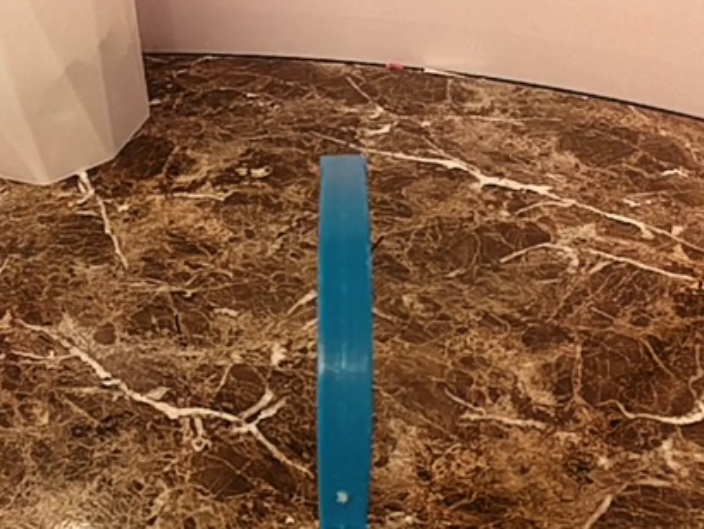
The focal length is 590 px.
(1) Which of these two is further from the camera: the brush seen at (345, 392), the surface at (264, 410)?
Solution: The surface at (264, 410)
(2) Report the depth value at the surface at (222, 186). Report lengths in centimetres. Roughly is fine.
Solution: 44 cm
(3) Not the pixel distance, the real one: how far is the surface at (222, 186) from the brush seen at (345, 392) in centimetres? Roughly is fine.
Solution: 38 cm
